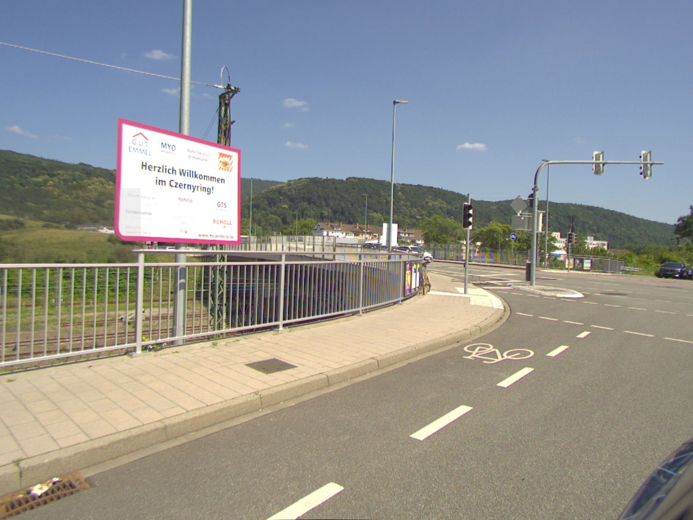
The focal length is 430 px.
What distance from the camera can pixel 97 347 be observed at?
34.9 m

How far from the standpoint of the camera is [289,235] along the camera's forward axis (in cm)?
4044

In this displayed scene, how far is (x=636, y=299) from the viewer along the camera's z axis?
568 inches

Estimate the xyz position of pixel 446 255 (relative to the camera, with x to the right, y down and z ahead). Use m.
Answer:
(11.37, -0.51, 49.83)

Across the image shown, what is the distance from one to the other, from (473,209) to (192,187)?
11.5 m

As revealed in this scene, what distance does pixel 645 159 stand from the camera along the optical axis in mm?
20924

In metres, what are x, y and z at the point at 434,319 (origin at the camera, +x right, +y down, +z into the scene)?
(1.76, 1.15, 8.78)

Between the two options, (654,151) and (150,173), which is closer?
(150,173)

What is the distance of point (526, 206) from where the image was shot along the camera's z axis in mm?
18495

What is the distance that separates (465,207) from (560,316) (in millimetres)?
5515

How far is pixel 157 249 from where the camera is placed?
218 inches

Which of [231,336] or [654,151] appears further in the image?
[231,336]

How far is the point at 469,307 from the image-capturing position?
10912 mm

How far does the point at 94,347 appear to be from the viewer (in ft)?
114

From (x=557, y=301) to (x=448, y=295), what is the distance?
3.22 m

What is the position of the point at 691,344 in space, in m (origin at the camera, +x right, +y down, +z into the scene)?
(5.81, 1.37, 7.56)

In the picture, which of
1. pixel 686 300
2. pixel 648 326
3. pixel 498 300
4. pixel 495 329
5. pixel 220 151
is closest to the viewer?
pixel 220 151

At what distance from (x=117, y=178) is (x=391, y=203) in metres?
19.3

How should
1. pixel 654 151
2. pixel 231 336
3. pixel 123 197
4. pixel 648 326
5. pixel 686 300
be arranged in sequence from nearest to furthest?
pixel 123 197 < pixel 648 326 < pixel 686 300 < pixel 654 151 < pixel 231 336

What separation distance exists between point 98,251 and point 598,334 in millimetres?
8498

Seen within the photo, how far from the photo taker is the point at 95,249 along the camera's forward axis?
494cm

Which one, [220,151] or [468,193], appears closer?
[220,151]

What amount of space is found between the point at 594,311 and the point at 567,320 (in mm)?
2201
